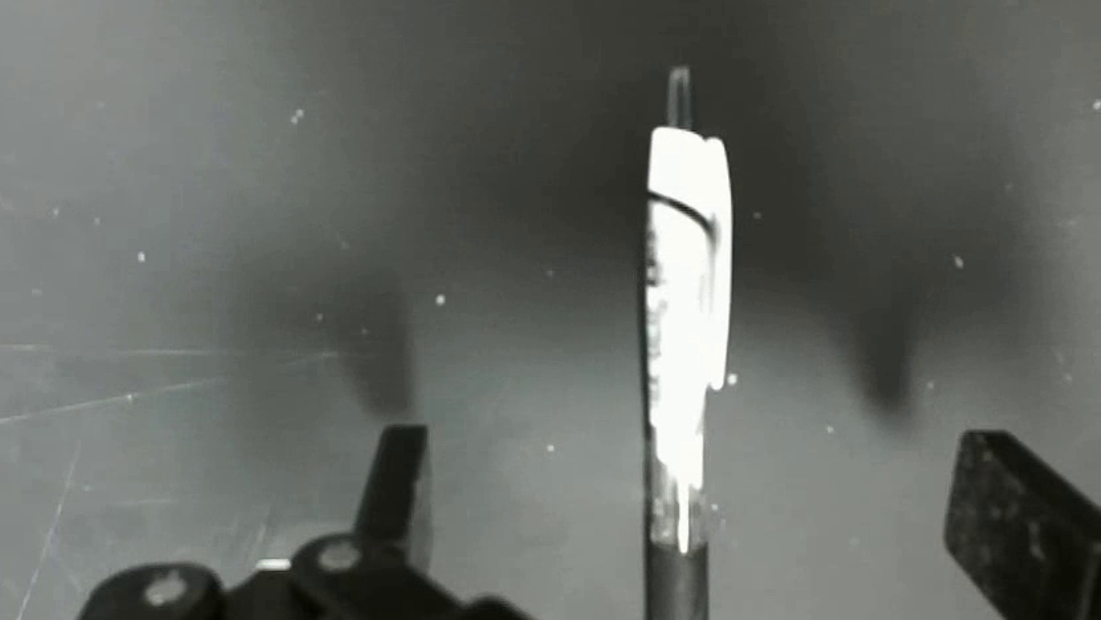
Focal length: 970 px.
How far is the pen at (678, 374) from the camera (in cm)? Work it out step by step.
Physical span ≈ 1.6 cm
Opposite edges: (642, 374), (724, 374)
Span in the image = 724 − 642 = 82 px
Depth = focal length × physical span ÷ span in the image = 970 × 1.6 ÷ 82 = 18.9 cm
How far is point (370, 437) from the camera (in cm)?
18.3
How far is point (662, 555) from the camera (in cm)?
19.2
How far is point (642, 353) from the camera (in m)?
0.181
